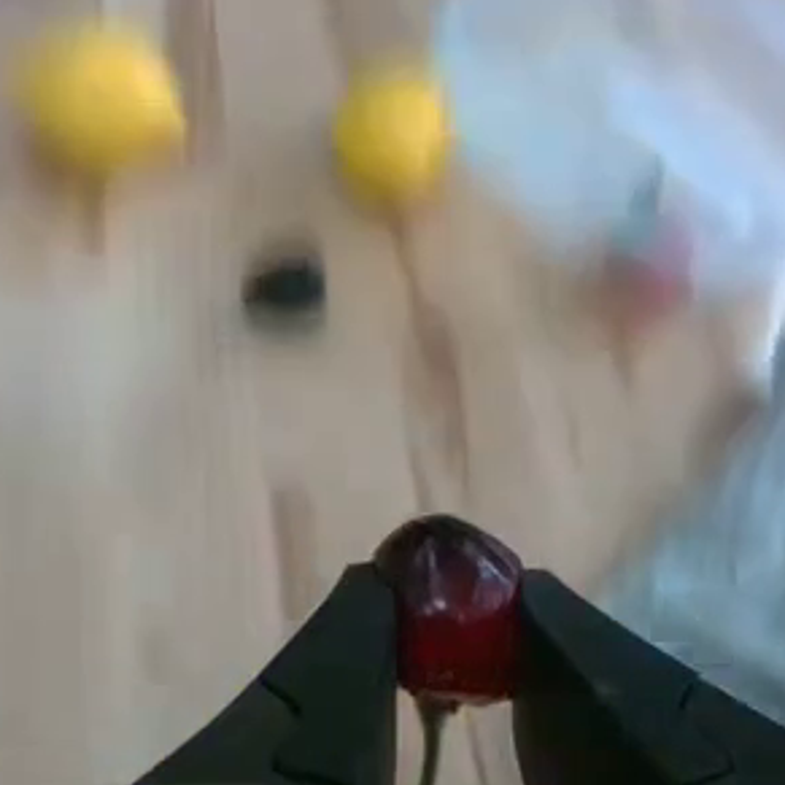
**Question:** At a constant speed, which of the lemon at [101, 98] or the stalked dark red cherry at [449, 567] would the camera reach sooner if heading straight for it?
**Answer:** the stalked dark red cherry

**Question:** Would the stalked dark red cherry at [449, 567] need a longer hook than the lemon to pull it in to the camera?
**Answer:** no

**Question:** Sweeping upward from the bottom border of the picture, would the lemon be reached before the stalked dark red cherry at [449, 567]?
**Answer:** no

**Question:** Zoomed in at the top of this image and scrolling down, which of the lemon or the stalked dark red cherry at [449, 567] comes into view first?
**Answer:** the lemon

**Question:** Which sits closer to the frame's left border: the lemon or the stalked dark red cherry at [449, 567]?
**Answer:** the lemon

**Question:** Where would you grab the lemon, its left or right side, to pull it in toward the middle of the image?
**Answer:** right

